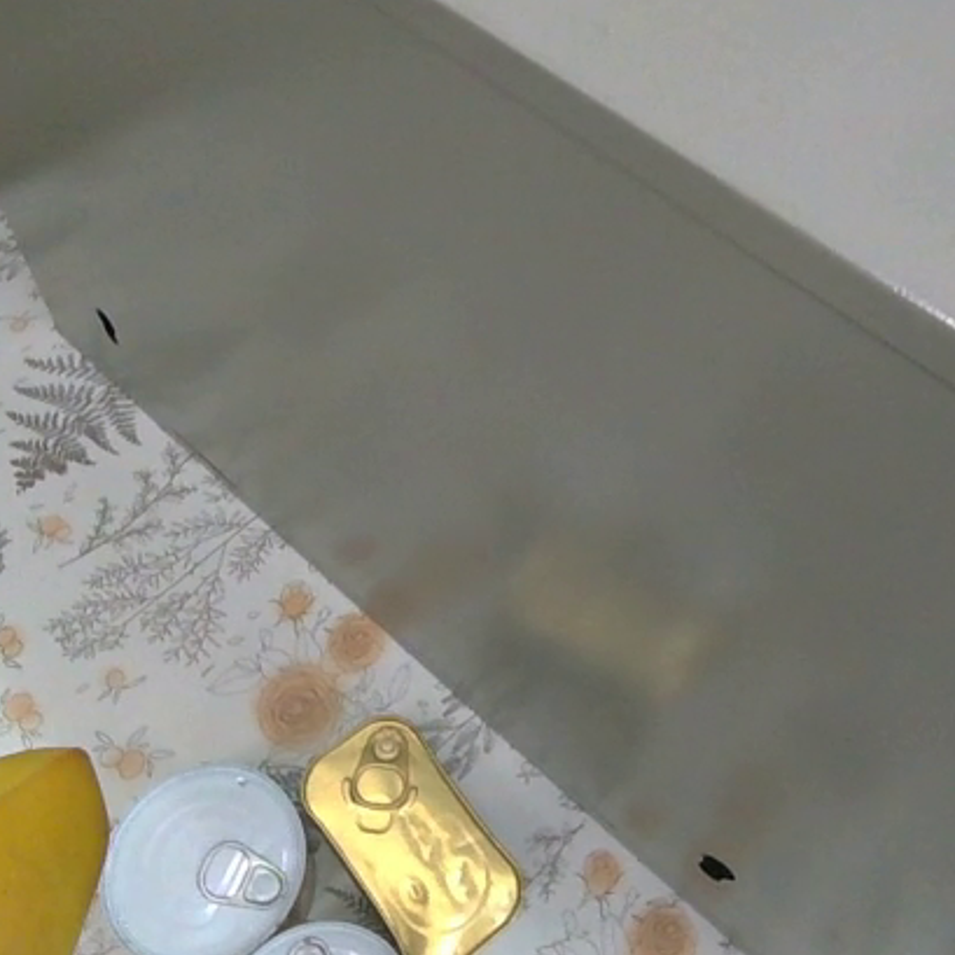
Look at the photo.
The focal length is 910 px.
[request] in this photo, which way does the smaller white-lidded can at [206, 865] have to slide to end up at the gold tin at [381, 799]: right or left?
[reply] Right.
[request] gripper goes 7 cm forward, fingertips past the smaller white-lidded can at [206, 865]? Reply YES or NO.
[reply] NO.
